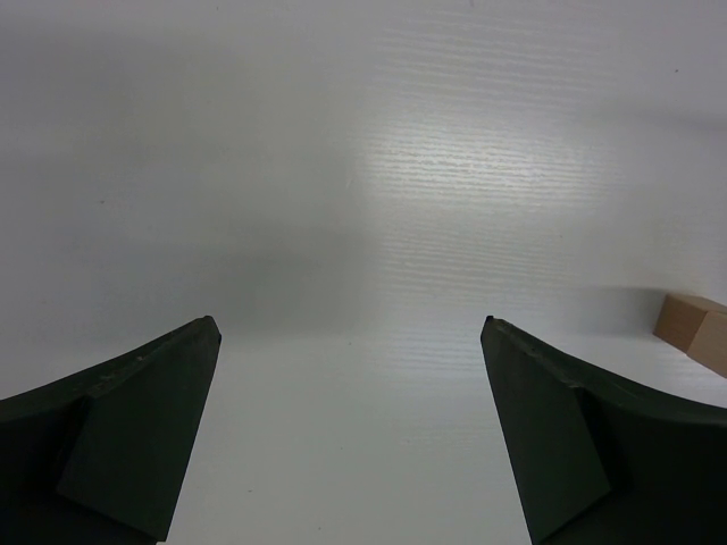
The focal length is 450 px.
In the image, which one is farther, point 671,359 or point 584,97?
point 671,359

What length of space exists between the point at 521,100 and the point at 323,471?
0.818 feet

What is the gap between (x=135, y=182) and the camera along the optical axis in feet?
0.725

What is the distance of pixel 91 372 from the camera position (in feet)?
0.317

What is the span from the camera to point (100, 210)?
22.3 cm

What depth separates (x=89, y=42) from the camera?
202mm

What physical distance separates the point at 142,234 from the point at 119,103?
0.064 m

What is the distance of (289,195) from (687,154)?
0.229m

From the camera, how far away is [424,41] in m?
0.220

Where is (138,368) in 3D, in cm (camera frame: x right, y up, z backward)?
(-5.2, -2.2, -10.0)

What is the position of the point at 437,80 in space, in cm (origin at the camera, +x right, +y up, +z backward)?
(3.6, 9.8, -22.6)

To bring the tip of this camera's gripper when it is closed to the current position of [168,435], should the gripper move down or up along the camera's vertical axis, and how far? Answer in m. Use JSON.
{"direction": "down", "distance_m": 0.023}

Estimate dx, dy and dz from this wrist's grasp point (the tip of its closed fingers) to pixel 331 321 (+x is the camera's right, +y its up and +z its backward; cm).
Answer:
(-1.4, -0.9, -10.6)

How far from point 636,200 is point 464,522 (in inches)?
9.51

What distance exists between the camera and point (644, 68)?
0.238 m

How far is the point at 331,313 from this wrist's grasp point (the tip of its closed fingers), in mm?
106

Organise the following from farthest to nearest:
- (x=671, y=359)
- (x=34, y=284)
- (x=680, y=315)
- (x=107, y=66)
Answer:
(x=671, y=359)
(x=680, y=315)
(x=34, y=284)
(x=107, y=66)

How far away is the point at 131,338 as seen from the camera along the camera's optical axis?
24.3cm

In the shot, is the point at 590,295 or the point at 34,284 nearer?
the point at 34,284

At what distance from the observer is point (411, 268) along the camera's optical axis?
25.3 centimetres

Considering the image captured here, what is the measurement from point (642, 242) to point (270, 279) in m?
0.222

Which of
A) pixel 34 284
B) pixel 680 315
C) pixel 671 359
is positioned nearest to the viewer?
pixel 34 284

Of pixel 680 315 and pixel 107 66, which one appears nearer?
pixel 107 66

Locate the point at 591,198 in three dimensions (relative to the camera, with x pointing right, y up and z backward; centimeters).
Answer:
(12.9, 4.3, -25.5)

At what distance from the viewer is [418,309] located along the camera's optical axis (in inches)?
10.24

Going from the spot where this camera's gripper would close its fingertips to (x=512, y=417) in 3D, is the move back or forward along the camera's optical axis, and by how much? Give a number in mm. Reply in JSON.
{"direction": "back", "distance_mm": 27}

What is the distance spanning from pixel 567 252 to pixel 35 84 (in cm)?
28.8
